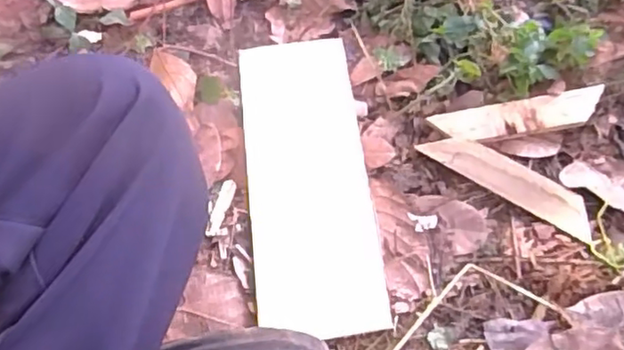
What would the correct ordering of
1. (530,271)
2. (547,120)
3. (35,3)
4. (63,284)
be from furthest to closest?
(35,3) → (547,120) → (530,271) → (63,284)

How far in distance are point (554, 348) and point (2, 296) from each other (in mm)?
382

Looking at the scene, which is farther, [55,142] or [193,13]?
[193,13]

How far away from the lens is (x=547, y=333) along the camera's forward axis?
0.48 metres

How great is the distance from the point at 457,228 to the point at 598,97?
0.19m

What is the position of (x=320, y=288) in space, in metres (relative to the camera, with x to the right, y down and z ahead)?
(0.007, 0.098, 0.535)

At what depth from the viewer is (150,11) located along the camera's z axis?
2.316 ft

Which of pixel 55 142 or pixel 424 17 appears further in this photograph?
pixel 424 17

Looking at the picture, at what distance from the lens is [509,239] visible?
53.3 centimetres

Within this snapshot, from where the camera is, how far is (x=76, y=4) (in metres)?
0.70

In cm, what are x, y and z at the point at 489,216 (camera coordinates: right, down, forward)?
(15.9, 3.7, 55.4)

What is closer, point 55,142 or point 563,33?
point 55,142

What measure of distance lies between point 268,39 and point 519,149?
0.956 feet

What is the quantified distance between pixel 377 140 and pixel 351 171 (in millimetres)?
42

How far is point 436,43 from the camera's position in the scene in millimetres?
652

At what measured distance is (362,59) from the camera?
0.65 meters

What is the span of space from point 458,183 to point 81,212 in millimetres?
348

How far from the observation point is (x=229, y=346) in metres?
0.41

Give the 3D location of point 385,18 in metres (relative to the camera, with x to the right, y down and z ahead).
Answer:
(0.079, -0.168, 0.663)

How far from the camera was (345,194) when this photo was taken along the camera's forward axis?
579mm

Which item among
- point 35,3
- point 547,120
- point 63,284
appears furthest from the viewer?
point 35,3

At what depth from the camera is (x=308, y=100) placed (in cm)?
62.5

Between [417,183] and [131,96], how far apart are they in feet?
0.97
